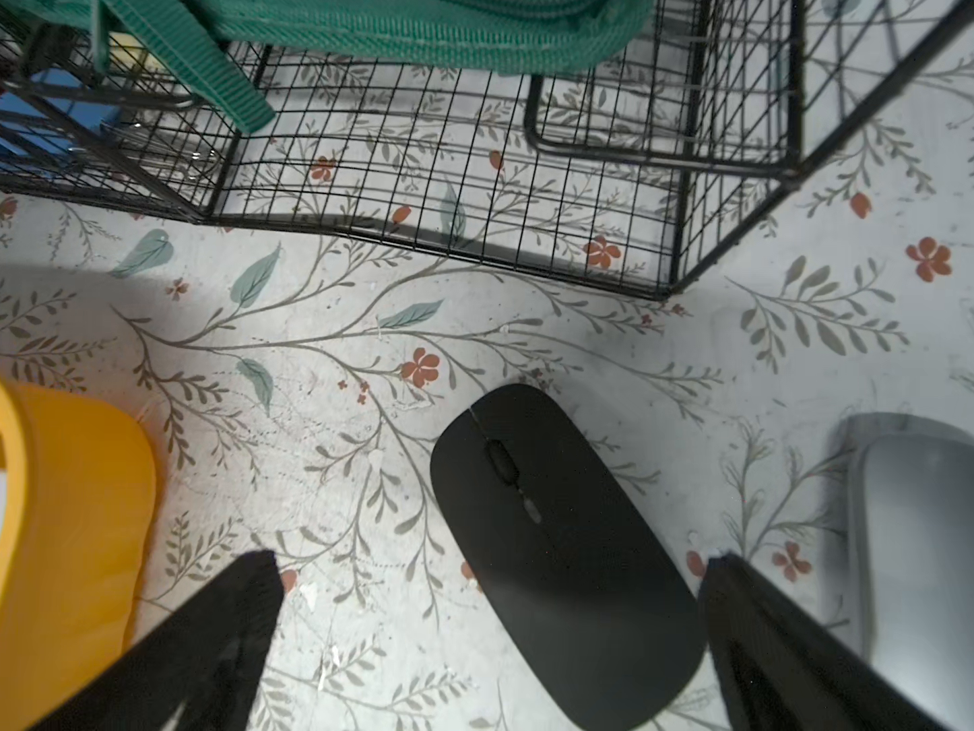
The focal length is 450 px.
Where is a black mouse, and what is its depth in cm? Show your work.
Position in the image: (574, 569)
Edges: (493, 607), (636, 510)
Size in pixels = √((636 − 493)² + (607 − 510)²) = 173 px
Real size ≈ 5.8 cm
Distance = focal length × real size ÷ size in pixels = 450 × 5.8 ÷ 173 = 15.1 cm
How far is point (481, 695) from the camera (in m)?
0.163
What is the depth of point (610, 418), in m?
0.179
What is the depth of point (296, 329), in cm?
20.0
